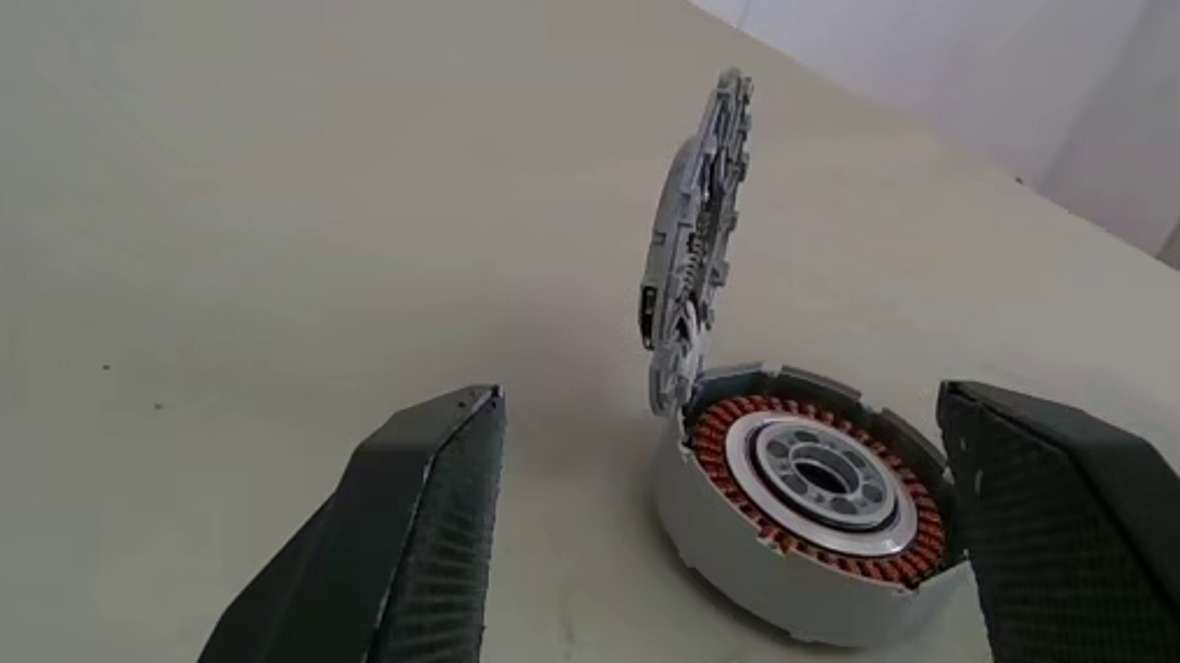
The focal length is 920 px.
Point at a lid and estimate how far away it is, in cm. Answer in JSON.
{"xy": [685, 273], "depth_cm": 21.2}
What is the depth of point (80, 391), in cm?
22.0
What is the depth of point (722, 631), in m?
0.227
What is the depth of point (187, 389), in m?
0.232
